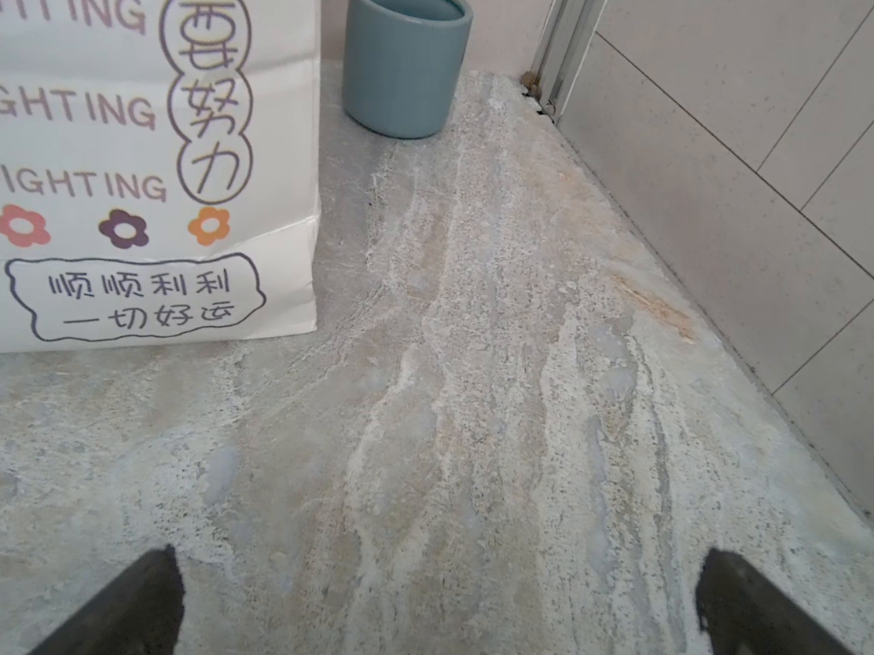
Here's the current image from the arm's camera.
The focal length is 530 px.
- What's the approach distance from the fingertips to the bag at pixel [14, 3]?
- 7.0 centimetres
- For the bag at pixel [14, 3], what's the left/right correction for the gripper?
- 9.1 centimetres to the left
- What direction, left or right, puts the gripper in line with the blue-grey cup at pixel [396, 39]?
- left
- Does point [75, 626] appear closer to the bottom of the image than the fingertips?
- yes
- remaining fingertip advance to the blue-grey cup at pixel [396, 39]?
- 27.5 centimetres
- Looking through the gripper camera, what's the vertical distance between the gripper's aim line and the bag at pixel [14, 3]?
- 8.6 centimetres up
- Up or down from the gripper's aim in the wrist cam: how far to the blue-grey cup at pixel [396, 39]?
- 6.6 centimetres up
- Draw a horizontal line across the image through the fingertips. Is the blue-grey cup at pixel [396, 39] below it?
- no
